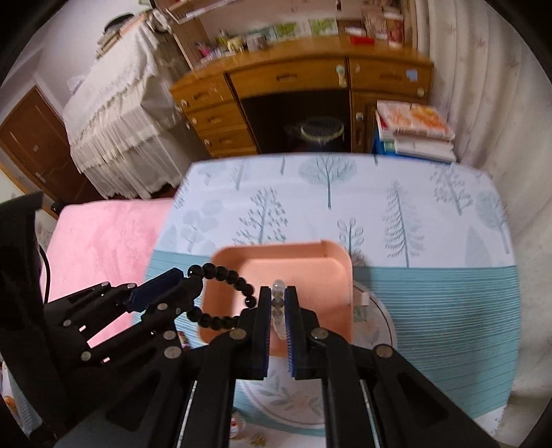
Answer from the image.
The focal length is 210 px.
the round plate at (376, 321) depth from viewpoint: 220 millimeters
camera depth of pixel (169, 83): 808 millimeters
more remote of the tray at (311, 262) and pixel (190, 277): the tray at (311, 262)
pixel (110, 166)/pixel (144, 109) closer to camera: pixel (144, 109)
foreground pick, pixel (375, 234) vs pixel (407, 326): pixel (407, 326)
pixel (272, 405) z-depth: 201 millimeters
